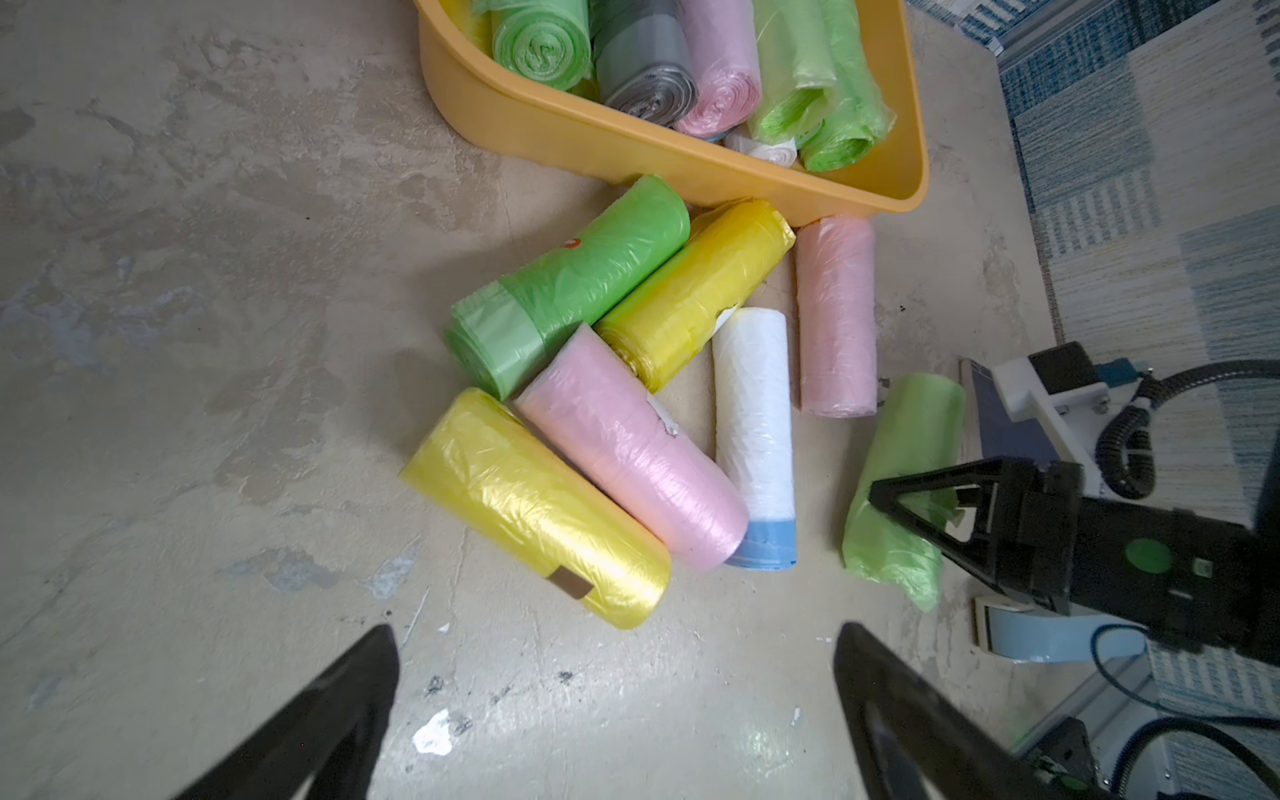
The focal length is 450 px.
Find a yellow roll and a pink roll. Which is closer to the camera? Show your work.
Yellow roll: at (482, 468), depth ≈ 18.5 cm
Pink roll: at (589, 404), depth ≈ 20.6 cm
Compare the depths: 18.5 < 20.6
Answer: yellow roll
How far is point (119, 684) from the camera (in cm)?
15.8
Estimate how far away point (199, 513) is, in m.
0.173
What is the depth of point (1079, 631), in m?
0.358
